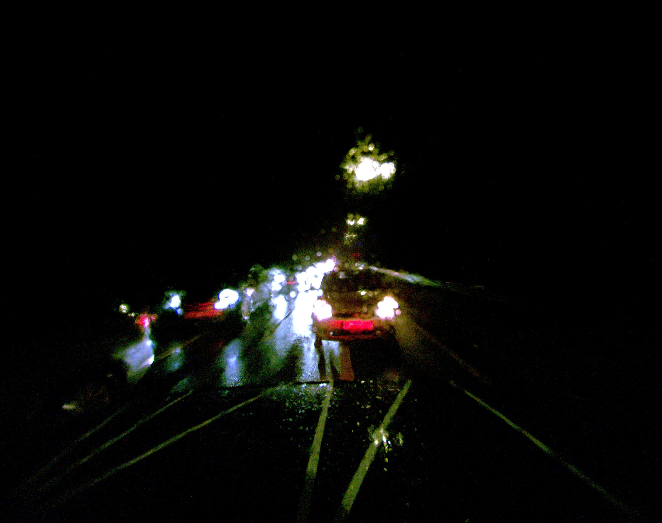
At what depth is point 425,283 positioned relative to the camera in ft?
30.5

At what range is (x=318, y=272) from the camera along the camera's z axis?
82.6 feet

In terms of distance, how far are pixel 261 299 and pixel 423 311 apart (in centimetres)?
519

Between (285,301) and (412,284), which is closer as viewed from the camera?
(412,284)

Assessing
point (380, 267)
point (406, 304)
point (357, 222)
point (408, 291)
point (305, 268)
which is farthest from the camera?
point (357, 222)

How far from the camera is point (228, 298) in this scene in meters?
5.92

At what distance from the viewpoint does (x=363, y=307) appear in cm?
418

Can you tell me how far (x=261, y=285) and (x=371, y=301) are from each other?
477cm

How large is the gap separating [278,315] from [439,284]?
550 centimetres

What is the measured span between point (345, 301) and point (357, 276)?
3.93 ft

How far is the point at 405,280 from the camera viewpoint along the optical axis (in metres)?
12.0

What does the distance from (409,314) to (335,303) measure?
3.45 m

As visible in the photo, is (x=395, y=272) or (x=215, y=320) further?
(x=395, y=272)

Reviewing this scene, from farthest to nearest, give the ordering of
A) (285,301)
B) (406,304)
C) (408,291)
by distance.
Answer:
(285,301), (408,291), (406,304)

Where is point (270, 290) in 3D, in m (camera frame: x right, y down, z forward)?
(-2.35, 1.02, 8.78)

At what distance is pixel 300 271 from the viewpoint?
45.2 ft

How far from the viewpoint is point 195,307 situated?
5586 mm

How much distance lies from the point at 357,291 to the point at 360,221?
155 feet

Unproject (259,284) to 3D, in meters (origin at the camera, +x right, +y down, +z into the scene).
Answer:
(-2.46, 0.69, 7.87)

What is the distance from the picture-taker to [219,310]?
18.8 ft

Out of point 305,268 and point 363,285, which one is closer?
point 363,285

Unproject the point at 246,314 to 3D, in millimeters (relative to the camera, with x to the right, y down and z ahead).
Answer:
(-2405, 1409, 6491)

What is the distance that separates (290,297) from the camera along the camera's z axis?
1364 centimetres
